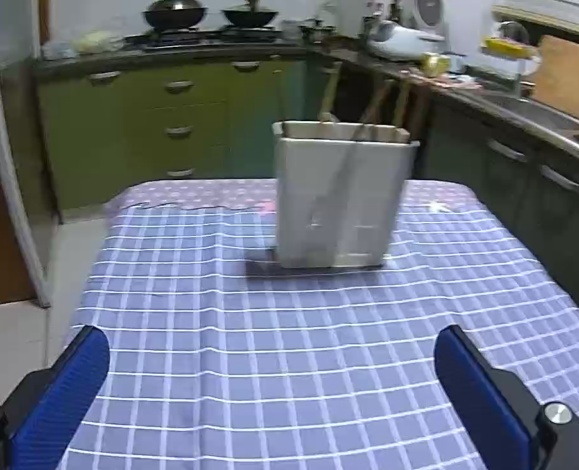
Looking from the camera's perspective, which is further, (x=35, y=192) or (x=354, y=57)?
(x=354, y=57)

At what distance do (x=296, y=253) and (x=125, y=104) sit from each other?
4.874ft

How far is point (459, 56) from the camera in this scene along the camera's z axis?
5.053 ft

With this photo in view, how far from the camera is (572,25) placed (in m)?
1.07

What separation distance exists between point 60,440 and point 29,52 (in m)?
1.85

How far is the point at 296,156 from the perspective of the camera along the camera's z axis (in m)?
0.38

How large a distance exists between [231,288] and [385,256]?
7.40 inches

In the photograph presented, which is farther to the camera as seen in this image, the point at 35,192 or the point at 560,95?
the point at 35,192

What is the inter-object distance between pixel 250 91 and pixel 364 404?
5.669 feet

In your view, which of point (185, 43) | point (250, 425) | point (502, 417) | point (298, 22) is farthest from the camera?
point (298, 22)

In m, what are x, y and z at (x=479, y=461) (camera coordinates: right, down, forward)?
(0.156, 0.185, 0.256)

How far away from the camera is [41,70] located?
133.5 cm

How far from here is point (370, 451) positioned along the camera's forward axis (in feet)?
0.89

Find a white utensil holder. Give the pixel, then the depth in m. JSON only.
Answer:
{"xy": [343, 197], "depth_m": 0.414}

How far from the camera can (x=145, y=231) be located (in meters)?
0.51

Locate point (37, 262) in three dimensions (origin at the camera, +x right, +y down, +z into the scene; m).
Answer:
(-0.894, 0.106, 1.199)

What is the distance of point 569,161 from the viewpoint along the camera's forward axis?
2.475 feet

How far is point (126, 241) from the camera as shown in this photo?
1.589ft

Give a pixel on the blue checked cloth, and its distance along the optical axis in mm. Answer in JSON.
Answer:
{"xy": [308, 409], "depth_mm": 303}
